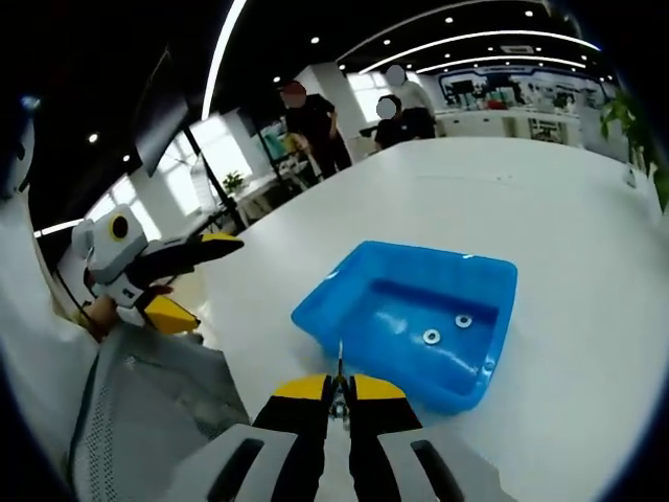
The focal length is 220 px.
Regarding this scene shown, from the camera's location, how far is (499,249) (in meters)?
0.226

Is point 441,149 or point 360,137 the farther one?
point 360,137

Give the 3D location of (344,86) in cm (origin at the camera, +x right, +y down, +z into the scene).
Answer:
(14.0, -354.7, 324.8)

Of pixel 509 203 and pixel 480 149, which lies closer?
pixel 509 203

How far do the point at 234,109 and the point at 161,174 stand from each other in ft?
6.052

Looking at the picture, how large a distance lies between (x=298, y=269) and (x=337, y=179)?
56.2cm

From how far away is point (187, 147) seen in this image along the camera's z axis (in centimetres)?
288.8

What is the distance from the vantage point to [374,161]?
0.852m

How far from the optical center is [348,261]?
236 millimetres

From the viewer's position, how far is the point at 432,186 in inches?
17.42

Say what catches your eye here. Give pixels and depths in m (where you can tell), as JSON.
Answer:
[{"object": "tweezers", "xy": [340, 364]}, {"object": "container", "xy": [355, 293], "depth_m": 0.243}]

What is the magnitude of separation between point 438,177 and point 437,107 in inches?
239.89

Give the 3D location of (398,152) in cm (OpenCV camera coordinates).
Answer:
(27.3, -51.4, 86.1)

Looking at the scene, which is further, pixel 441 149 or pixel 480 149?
pixel 441 149

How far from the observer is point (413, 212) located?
378 mm

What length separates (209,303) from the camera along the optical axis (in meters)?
0.412

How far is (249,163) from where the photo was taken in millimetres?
3675

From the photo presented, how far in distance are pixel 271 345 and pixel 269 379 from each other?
48 millimetres
